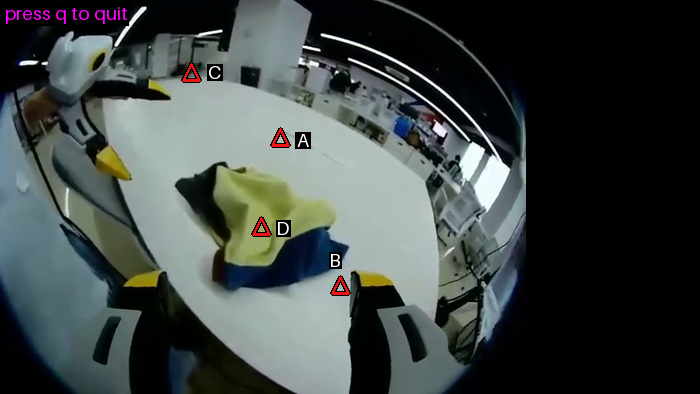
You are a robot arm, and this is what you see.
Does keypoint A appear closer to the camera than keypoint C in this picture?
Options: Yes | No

Yes

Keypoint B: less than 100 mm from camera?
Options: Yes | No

No

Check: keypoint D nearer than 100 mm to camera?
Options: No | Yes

No

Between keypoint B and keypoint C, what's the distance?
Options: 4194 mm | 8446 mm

8446 mm

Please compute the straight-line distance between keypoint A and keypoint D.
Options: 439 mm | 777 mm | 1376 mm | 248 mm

439 mm

